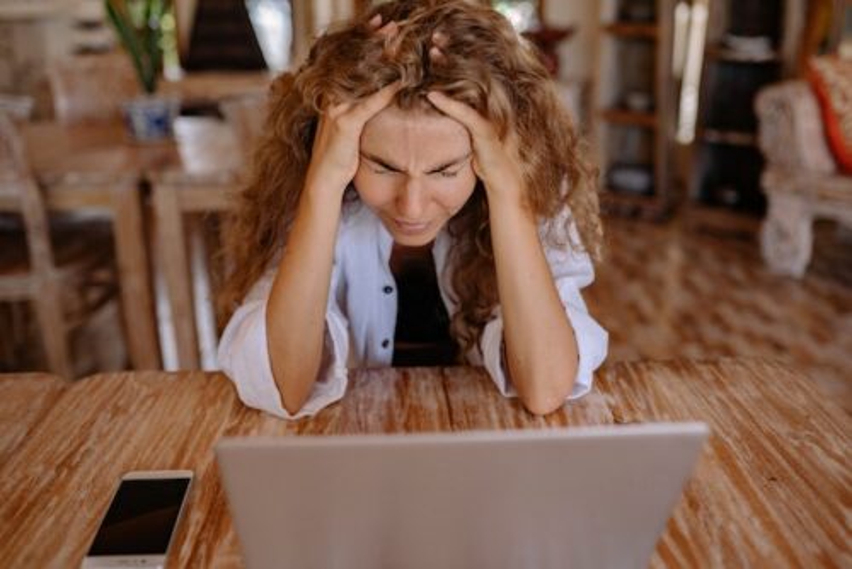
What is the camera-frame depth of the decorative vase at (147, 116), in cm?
266.2
